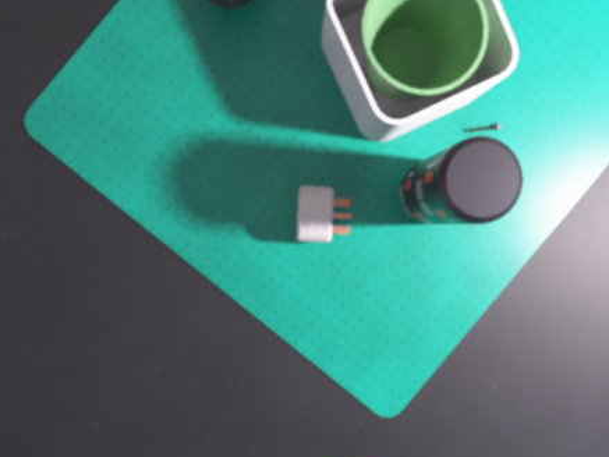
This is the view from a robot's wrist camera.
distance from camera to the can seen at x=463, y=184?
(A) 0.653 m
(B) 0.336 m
B
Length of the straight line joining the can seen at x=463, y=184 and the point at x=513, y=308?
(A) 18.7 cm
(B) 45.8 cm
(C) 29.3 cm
A
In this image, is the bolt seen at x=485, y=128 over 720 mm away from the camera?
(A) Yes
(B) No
B
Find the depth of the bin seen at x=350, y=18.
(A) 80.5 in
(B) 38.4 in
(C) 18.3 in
C
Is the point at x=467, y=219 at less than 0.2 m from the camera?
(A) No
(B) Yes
A
